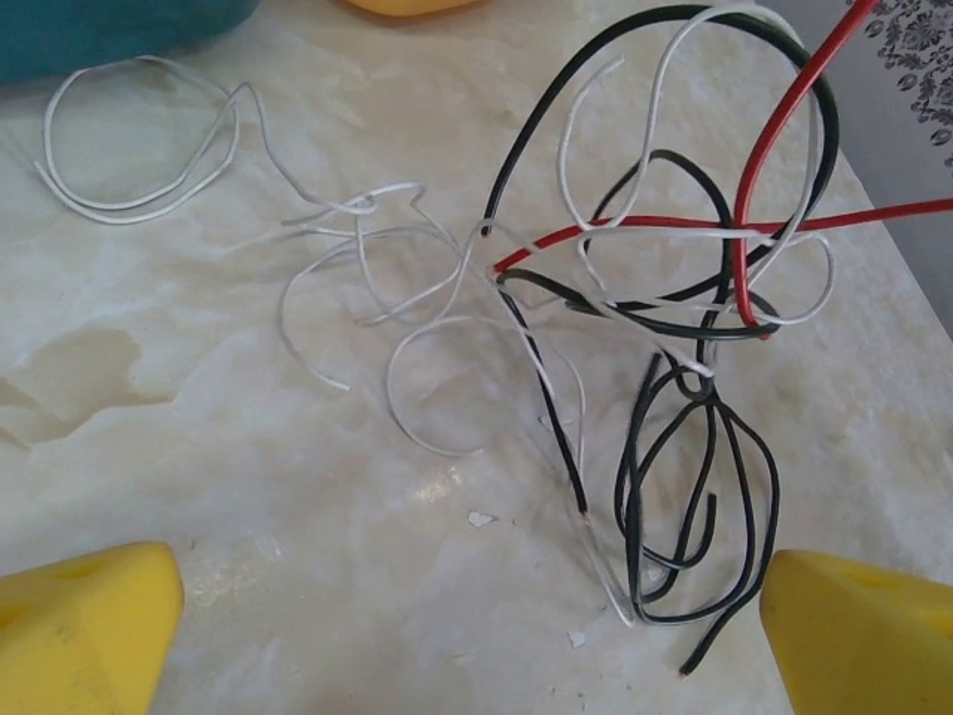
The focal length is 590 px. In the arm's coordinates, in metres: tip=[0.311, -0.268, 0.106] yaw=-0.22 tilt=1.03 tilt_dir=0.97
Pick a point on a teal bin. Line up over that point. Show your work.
Teal bin: at (48, 36)
Going straight down, the gripper lands at: (301, 607)
Gap right in the picture ≈ -0.098 m
Gap up in the picture ≈ 0.135 m
Picture right, in the arm's axes = (cos(yaw), sin(yaw)) = (cos(-0.22), sin(-0.22)) = (0.976, -0.218)
Picture up, in the arm's axes = (-sin(yaw), cos(yaw)) = (0.218, 0.976)
Move = gap right · picture right + gap up · picture up = -0.098 · (0.976, -0.218) + 0.135 · (0.218, 0.976) = (-0.066, 0.153) m
New position = tip + move = (0.311, -0.268) + (-0.066, 0.153) = (0.245, -0.115) m
Length of the move = √((-0.066)² + 0.153²) = 0.167 m
Lined up before the move (within 0.02 m)? 0.167 ≥ 0.02, so no
